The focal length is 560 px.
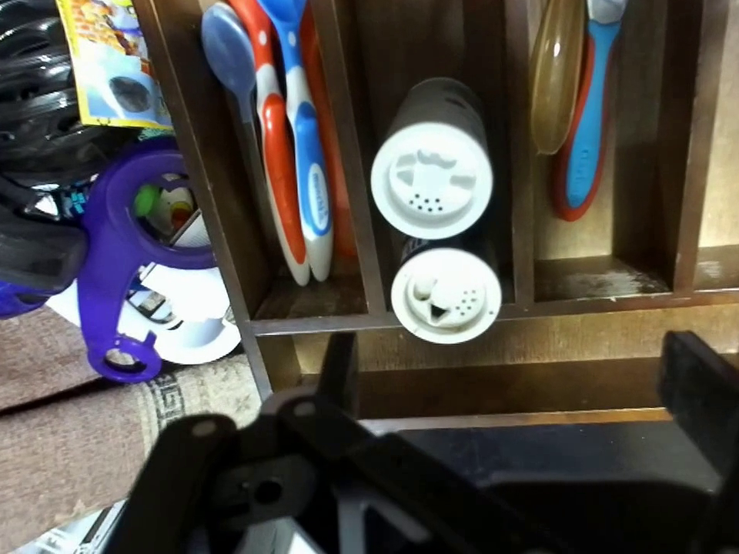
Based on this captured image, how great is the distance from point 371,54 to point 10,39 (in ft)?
1.780

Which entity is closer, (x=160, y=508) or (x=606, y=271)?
(x=160, y=508)

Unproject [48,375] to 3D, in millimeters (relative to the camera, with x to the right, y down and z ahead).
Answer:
(-463, 142, 849)

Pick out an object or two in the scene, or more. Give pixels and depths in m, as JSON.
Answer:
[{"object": "black helmet", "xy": [1, 91], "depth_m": 0.620}]

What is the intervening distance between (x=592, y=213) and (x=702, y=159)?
0.209 ft

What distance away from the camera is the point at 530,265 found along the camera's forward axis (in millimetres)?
246

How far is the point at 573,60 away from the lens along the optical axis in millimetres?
232

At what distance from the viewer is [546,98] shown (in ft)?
0.776

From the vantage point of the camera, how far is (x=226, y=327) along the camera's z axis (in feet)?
2.862

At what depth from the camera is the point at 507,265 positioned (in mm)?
260

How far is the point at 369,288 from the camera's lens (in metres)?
0.265

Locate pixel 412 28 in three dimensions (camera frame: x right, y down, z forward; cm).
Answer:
(1.9, -10.8, 24.5)

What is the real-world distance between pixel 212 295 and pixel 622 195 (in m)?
0.622

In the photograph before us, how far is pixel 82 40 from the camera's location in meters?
0.592

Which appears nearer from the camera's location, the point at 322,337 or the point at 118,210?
the point at 322,337

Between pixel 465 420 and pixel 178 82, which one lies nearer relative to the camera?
pixel 178 82

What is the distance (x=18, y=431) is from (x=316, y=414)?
82.8cm

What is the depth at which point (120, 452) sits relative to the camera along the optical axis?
0.848 meters
